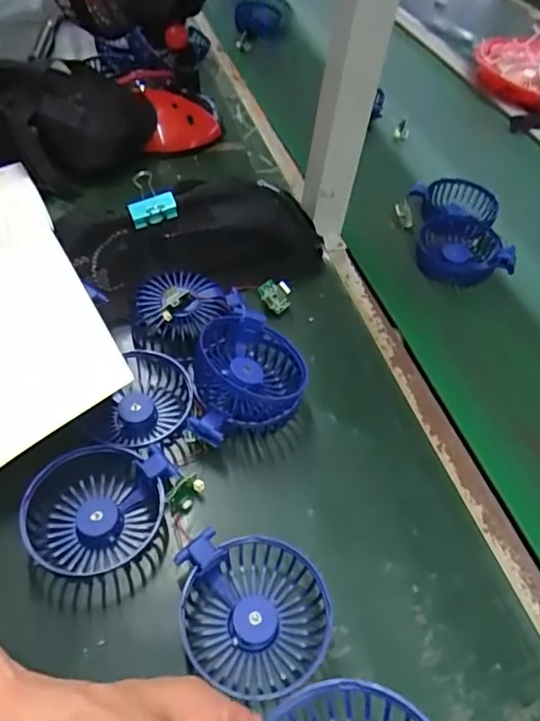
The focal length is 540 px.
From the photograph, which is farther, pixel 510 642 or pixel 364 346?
pixel 364 346

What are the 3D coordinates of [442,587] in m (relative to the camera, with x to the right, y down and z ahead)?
(0.117, 0.153, 0.364)

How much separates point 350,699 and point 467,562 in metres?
0.163

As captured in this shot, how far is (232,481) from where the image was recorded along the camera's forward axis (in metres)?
0.414

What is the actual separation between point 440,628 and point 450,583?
0.100 feet

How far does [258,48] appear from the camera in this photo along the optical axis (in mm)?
948

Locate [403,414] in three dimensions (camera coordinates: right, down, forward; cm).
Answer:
(11.1, 4.5, 44.8)

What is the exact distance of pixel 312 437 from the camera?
1.441 feet

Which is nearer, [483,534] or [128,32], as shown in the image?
[483,534]

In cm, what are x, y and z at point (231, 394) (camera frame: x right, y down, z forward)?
(-2.9, 2.5, 40.1)

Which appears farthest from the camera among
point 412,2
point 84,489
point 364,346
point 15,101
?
point 412,2

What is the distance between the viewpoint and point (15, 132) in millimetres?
615

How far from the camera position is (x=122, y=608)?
1.189 feet

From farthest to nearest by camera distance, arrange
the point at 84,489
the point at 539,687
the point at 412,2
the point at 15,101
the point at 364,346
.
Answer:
the point at 412,2 → the point at 15,101 → the point at 364,346 → the point at 84,489 → the point at 539,687

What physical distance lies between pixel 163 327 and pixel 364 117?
27.2 cm

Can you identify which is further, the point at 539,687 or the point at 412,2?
the point at 412,2

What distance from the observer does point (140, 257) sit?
50.7 centimetres

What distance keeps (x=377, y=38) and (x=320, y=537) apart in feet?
1.321

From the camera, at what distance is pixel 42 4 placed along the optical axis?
0.701 meters

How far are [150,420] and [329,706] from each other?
240 mm

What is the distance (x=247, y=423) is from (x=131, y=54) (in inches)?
25.78

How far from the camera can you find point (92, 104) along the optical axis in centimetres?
65.5

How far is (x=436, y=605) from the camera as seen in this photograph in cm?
35.7
